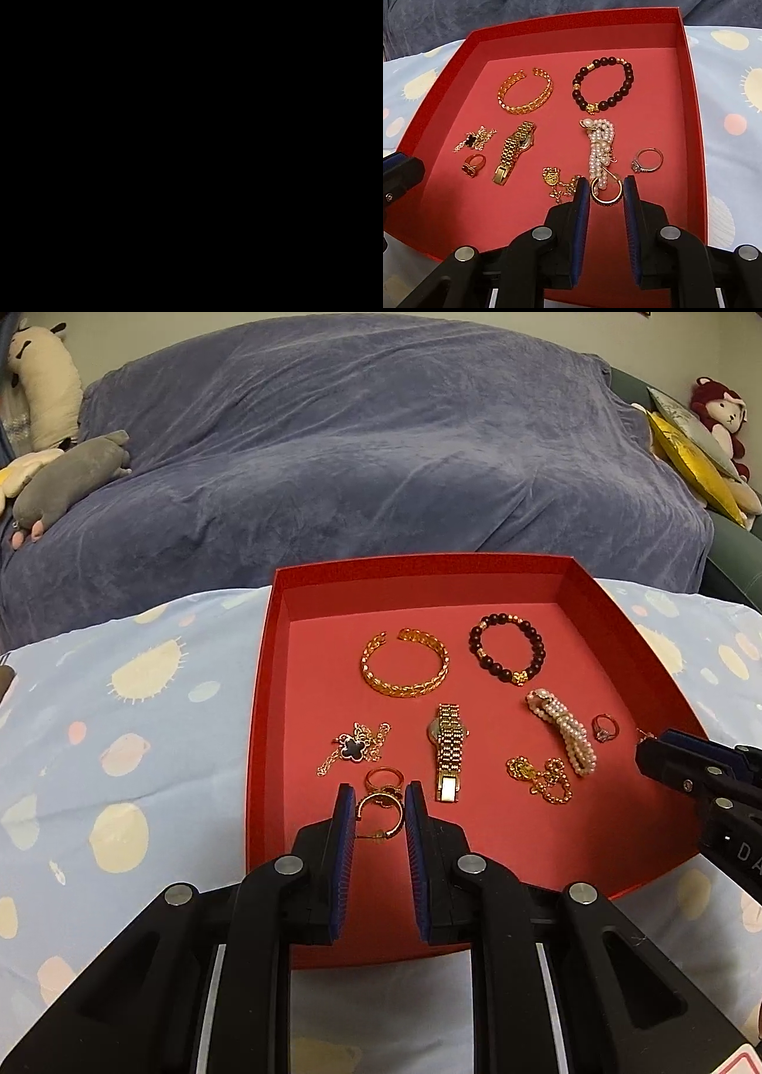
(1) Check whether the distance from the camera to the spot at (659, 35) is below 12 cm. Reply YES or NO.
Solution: NO
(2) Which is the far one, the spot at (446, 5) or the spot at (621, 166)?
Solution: The spot at (446, 5)
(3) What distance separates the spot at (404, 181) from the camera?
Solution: About 13.8 cm
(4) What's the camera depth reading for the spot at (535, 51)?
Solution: About 27.9 cm
